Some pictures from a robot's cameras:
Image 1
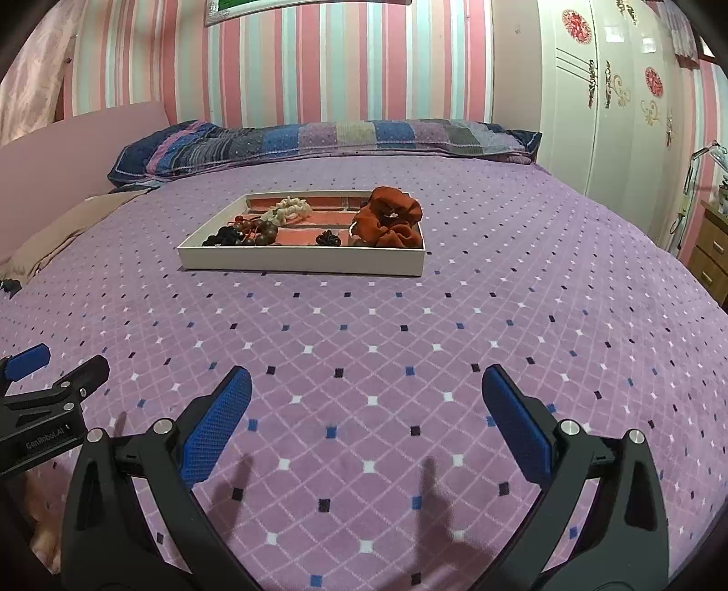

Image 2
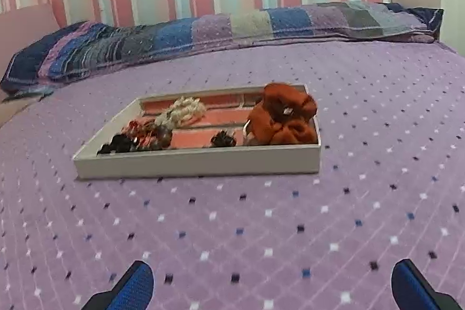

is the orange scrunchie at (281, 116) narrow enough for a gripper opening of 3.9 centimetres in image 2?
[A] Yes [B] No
[B]
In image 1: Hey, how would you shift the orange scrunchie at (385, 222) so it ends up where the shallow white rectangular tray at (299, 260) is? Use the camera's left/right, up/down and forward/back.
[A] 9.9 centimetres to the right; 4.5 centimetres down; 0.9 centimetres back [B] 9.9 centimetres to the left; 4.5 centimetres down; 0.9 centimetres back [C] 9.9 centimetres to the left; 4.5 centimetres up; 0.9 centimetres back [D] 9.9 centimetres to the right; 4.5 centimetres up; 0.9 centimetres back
[B]
